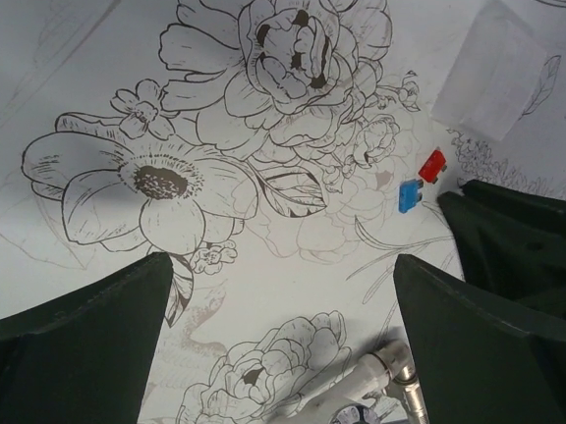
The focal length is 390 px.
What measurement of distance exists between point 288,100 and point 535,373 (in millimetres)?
144

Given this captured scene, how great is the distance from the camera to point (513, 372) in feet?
0.23

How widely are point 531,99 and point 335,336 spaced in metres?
0.22

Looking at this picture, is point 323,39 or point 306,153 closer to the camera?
point 323,39

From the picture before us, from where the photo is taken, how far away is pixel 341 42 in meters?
0.18

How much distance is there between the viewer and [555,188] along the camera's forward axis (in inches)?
13.26

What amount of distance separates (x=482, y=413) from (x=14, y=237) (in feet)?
0.55

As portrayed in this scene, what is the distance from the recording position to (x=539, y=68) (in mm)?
252

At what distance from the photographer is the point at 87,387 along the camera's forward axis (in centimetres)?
8.9

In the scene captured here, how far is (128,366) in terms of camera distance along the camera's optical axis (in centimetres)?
11.1

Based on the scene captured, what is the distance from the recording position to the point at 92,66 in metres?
0.14

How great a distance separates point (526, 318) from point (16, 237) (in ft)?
0.56

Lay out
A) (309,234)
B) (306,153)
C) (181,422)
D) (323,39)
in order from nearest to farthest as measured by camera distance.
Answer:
(323,39) → (306,153) → (309,234) → (181,422)

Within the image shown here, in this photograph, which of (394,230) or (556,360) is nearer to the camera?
(556,360)

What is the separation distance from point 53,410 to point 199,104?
0.394ft

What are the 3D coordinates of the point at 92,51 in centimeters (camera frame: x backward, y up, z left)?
(-13.5, 5.7, 6.7)

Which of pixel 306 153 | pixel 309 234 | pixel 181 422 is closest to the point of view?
pixel 306 153

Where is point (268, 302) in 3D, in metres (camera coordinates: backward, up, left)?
(-0.232, -0.055, 0.009)

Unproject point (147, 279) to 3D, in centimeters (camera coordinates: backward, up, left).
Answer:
(-12.6, -2.2, 4.4)

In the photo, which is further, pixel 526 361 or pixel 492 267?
pixel 492 267

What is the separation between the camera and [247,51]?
0.525 feet

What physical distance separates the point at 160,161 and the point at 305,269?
0.11 metres

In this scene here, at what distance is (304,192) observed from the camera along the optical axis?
0.680 ft
